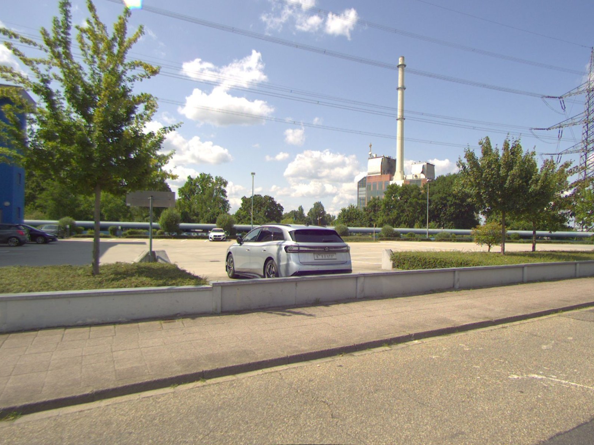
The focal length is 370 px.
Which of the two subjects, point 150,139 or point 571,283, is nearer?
point 150,139

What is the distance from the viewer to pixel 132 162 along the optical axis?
22.4 ft

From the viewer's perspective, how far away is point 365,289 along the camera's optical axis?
7691mm

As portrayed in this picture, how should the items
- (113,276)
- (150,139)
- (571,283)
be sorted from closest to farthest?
(113,276), (150,139), (571,283)

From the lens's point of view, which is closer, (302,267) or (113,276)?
(113,276)

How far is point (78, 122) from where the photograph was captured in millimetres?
7305

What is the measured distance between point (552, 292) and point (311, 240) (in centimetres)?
595

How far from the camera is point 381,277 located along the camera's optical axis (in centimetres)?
789

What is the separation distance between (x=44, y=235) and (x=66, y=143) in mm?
27953

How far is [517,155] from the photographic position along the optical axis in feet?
39.4

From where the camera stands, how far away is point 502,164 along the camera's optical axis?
12.0 m

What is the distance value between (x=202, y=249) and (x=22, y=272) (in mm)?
16495

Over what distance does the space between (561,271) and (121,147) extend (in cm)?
1301

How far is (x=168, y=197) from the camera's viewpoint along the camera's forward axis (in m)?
10.0

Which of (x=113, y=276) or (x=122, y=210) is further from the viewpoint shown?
(x=122, y=210)

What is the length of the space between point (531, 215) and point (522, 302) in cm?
1100

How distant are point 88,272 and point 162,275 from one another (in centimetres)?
133

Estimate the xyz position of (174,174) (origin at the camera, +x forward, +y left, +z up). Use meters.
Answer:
(9.23, 3.02, 1.15)

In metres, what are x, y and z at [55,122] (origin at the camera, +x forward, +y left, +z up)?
(6.62, 4.22, 1.68)

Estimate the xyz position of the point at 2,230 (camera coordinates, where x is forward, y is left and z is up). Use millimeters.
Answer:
(24378, 18848, -472)

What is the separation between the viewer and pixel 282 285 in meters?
6.75

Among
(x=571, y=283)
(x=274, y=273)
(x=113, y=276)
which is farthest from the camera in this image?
(x=571, y=283)

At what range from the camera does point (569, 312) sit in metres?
6.83
